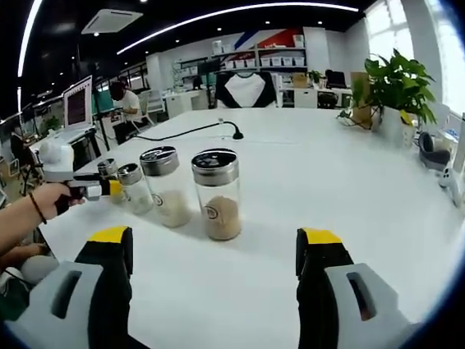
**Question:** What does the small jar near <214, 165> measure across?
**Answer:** 4.7 centimeters

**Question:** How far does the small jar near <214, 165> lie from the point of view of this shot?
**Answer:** 18.0 centimeters

